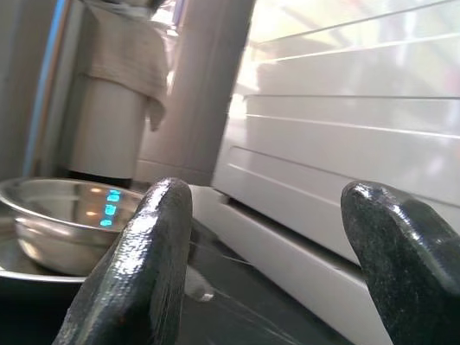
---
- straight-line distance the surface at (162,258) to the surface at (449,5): 35.3 cm.
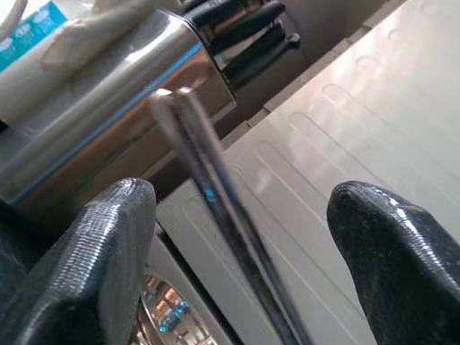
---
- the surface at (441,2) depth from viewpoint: 68.8 cm.
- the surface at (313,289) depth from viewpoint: 55.5 cm.
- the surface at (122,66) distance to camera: 32.4 cm.
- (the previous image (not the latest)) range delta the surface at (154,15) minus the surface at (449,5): 22.6 cm.
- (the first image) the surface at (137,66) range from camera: 50.1 cm.
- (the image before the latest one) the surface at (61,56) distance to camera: 35.9 cm.
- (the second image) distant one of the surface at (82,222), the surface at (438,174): The surface at (438,174).
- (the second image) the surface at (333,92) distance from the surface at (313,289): 35.3 cm.
